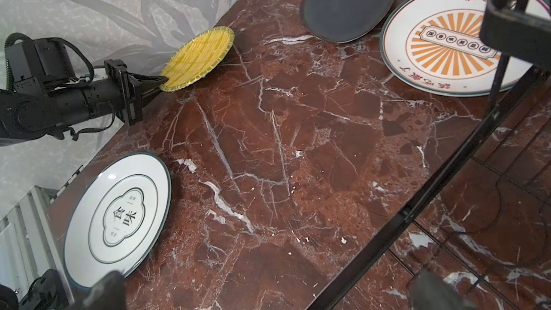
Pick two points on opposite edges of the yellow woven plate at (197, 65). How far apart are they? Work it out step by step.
Physical size: about 17.8 cm
Opposite edges: (161, 88), (231, 29)
Size in pixels = sqrt((231 - 161)^2 + (88 - 29)^2) = 92 px
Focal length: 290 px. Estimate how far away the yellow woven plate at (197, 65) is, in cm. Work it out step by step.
Depth = focal length * physical size / size in pixels = 290 * 17.8 / 92 = 56.1 cm
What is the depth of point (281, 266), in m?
0.34
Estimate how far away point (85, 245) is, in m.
0.46
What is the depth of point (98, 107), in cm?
47.5
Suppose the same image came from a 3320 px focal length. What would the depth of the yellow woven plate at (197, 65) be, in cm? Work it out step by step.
Depth = focal length * physical size / size in pixels = 3320 * 17.8 / 92 = 642.3 cm
